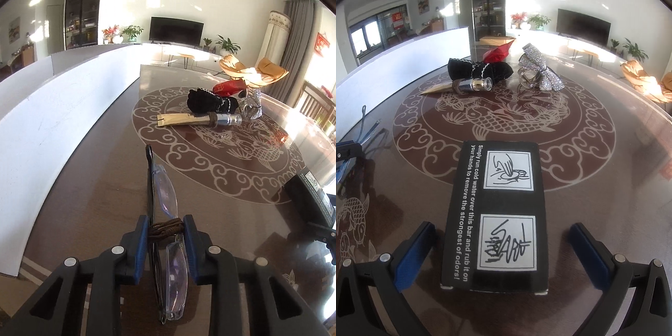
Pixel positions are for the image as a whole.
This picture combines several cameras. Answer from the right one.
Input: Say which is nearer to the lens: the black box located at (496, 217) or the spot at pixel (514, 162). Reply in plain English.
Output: Of the black box located at (496, 217) and the spot at pixel (514, 162), the shallower in depth is the black box located at (496, 217).
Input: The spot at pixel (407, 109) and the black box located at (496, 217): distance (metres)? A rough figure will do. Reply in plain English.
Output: The straight-line distance between the spot at pixel (407, 109) and the black box located at (496, 217) is 0.24 m.
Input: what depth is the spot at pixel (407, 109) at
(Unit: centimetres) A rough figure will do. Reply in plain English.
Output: Relative to the camera, the spot at pixel (407, 109) sits at a depth of 22 cm.
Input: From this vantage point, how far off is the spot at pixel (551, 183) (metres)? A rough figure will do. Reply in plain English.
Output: The z-distance from the camera to the spot at pixel (551, 183) is 0.14 m.
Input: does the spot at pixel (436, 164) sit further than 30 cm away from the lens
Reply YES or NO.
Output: NO
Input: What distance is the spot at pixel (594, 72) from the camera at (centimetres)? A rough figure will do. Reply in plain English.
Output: Relative to the camera, the spot at pixel (594, 72) sits at a depth of 34 cm.
